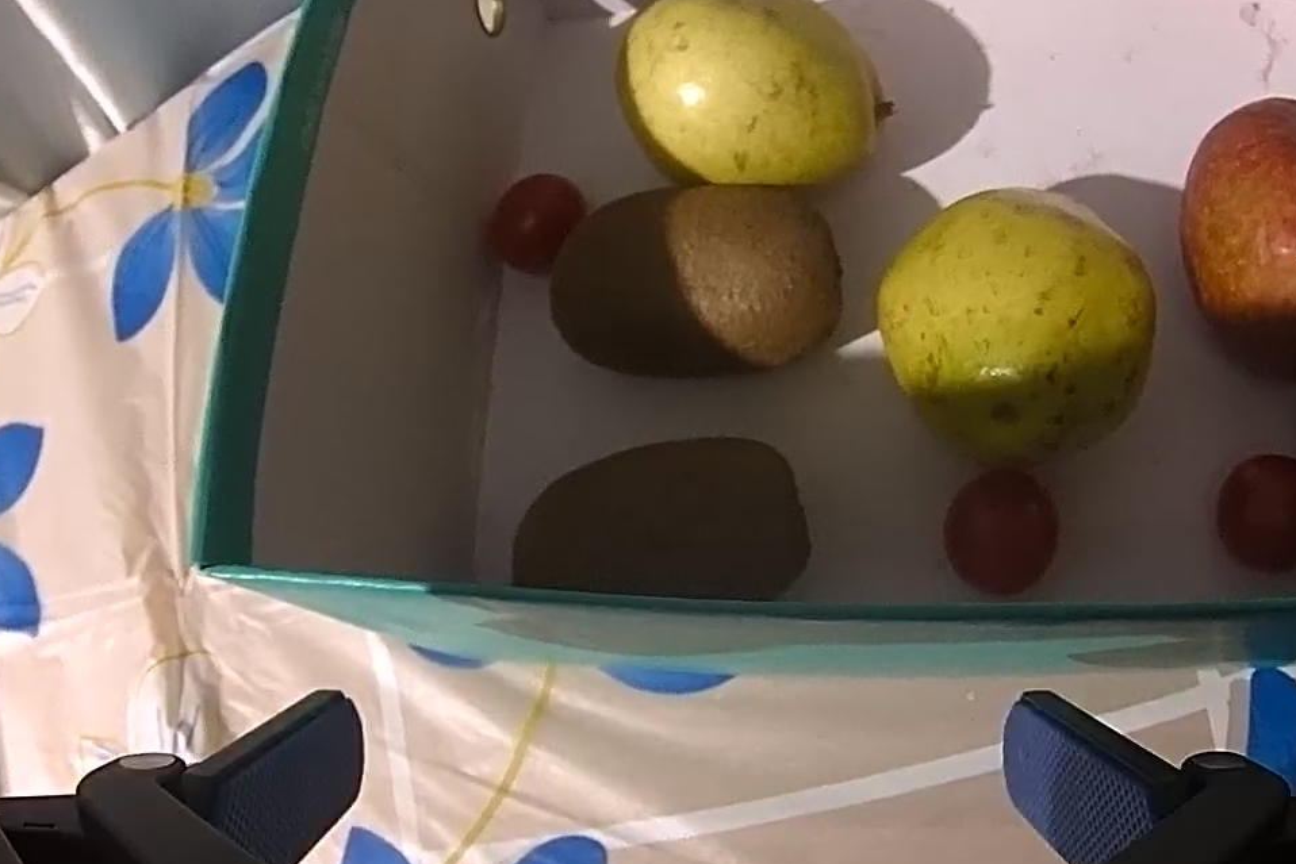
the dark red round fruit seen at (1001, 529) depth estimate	8 inches
